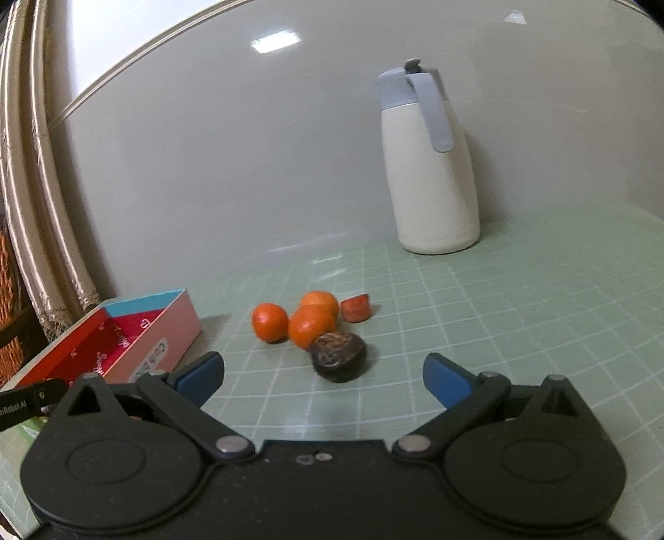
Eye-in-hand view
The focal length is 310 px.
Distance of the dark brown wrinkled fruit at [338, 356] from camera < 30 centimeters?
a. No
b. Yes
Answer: b
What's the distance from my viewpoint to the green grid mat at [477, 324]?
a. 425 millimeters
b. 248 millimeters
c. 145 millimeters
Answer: b
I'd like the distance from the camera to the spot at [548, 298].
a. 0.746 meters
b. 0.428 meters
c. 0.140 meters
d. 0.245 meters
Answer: d
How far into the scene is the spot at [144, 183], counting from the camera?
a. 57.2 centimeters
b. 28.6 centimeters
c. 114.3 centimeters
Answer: a
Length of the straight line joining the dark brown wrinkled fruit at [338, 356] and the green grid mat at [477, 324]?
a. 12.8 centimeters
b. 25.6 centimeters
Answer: a
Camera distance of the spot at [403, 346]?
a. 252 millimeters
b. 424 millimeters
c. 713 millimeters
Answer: a
